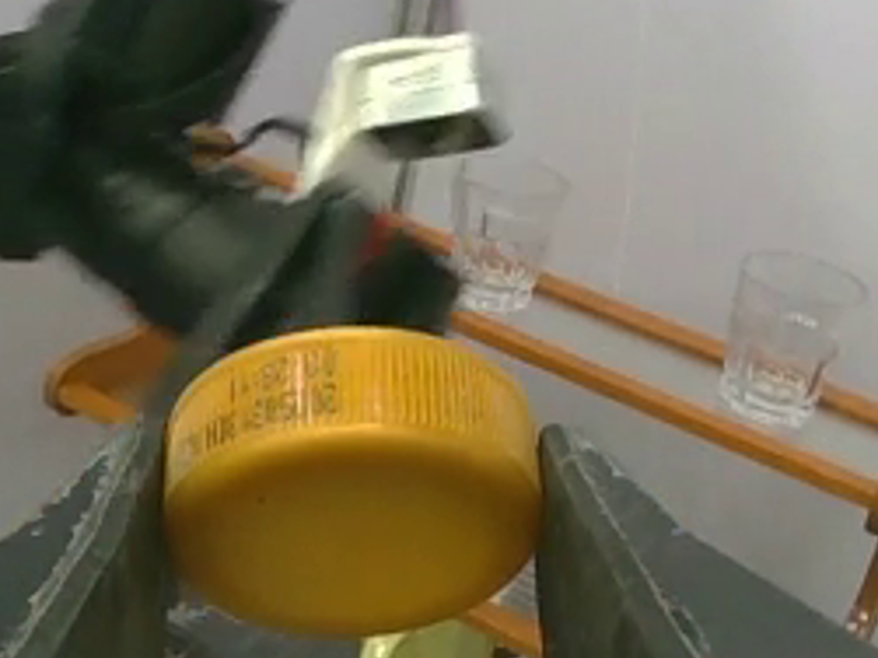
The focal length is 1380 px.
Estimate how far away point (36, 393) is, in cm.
99.6
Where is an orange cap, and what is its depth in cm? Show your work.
Location: (351, 474)
Edge pixels: (166, 481), (536, 481)
Size in pixels = 536 - 166 = 370 px
Actual size ≈ 3.5 cm
Depth = focal length × actual size / size in pixels = 1380 × 3.5 / 370 = 13.1 cm
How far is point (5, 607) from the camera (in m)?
0.093
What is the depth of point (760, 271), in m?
0.690
